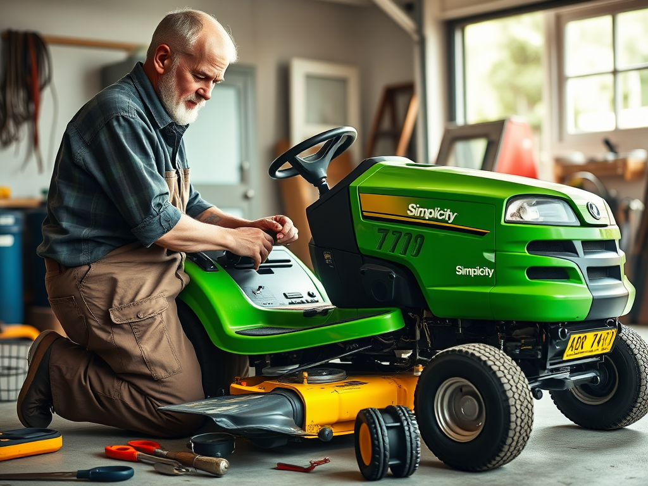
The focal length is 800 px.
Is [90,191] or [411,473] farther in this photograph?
[90,191]

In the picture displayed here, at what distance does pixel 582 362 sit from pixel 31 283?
15.1 feet

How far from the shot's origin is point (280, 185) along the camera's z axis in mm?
7328

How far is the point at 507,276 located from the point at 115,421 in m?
1.27

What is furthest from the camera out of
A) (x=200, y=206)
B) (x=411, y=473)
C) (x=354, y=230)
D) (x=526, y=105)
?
(x=526, y=105)

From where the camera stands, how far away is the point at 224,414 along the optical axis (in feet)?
6.69

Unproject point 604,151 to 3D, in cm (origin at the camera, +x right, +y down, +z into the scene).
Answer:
(206, -67, 588)

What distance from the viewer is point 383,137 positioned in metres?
7.44

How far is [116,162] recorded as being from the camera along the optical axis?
2.30 m

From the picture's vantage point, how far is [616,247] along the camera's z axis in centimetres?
220

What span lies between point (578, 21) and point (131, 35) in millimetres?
3504

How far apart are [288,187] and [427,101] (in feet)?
4.70

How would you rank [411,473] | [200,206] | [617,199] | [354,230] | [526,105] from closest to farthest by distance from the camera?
[411,473], [354,230], [200,206], [617,199], [526,105]

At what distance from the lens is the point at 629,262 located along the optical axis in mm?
5336

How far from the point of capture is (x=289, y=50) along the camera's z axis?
7.42 m

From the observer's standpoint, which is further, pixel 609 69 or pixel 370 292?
pixel 609 69

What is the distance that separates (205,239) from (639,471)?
4.37 ft

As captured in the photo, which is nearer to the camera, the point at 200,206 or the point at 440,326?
the point at 440,326

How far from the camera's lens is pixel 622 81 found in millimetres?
5801

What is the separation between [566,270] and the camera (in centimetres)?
202

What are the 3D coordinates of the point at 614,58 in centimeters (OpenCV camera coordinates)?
(211, -134, 582)

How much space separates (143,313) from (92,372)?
0.26 meters

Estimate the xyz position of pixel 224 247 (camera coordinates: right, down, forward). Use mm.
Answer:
(-301, 12, 2428)
